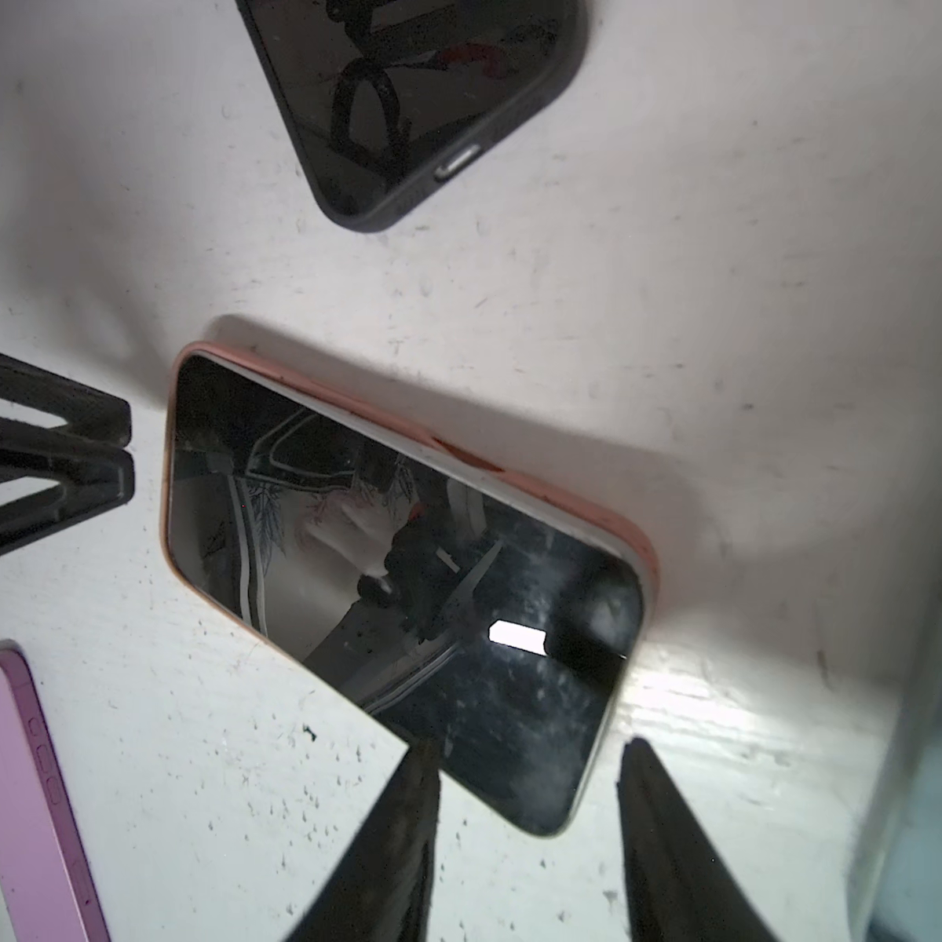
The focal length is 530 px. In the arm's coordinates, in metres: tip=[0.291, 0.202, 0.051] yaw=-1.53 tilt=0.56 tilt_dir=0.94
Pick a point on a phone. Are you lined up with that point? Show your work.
Phone: pixel (399, 554)
Going straight down, the gripper lands at: (570, 696)
Error right in the picture: about -0.044 m
Error up in the picture: about 0.026 m
Picture right, in the arm's axes = (cos(yaw), sin(yaw)) = (cos(-1.53), sin(-1.53)) = (0.041, -0.999)
Picture up, in the arm's axes = (-sin(yaw), cos(yaw)) = (0.999, 0.041)
Move = error right * picture right + error up * picture up = -0.044 * (0.041, -0.999) + 0.026 * (0.999, 0.041) = (0.024, 0.045) m
Goal = tip + move = (0.291, 0.202) + (0.024, 0.045) = (0.315, 0.247) m
Distance to move = sqrt(0.024^2 + 0.045^2) = 0.051 m
Lined up (within 0.02 m)? 0.051 >= 0.02, so no
